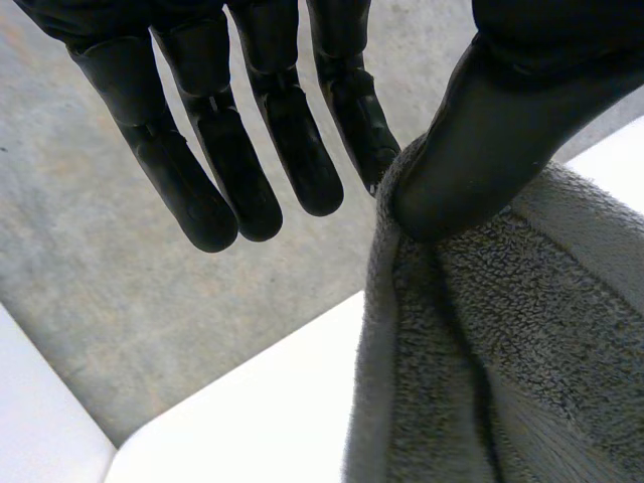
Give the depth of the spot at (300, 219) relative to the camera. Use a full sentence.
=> The camera's distance to the spot at (300, 219) comes out to 676 mm.
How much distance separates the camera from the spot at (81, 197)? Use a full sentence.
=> In camera coordinates, the spot at (81, 197) has a depth of 590 mm.
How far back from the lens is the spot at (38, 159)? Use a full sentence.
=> The spot at (38, 159) lies at roughly 570 mm from the camera.
